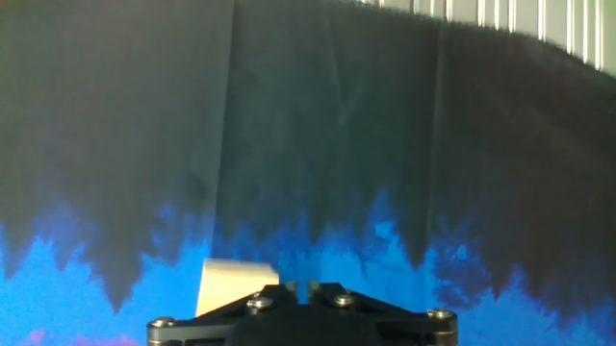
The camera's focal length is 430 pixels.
the spot at pixel (125, 167) distance from viewpoint: 37 cm.
range to the spot at pixel (396, 242): 42 cm.
line length the spot at pixel (125, 167) to the spot at pixel (282, 257): 16 cm.
the spot at pixel (273, 233) distance from the spot at pixel (305, 69): 16 cm.
camera depth of the spot at pixel (273, 233): 39 cm.
